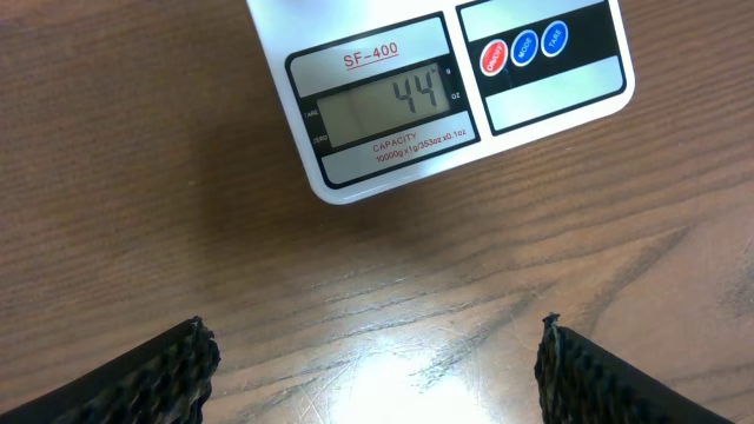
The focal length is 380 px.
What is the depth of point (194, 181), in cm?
16.1
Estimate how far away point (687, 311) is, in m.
0.184
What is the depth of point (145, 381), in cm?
7.6
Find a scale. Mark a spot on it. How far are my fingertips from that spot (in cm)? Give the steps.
Where the fingertips would meet: at (375, 348), depth ≈ 9.5 cm
Scale: at (422, 84), depth ≈ 15.4 cm
Ahead = object depth − fingertip depth = 15.4 − 9.5 = 5.9 cm
Right of the fingertips ≈ 1.8 cm
Down from the fingertips ≈ -8.6 cm
Total distance = √(ahead² + right² + down²) = √(5.9² + 1.8² + (-8.6)²) = 10.6 cm
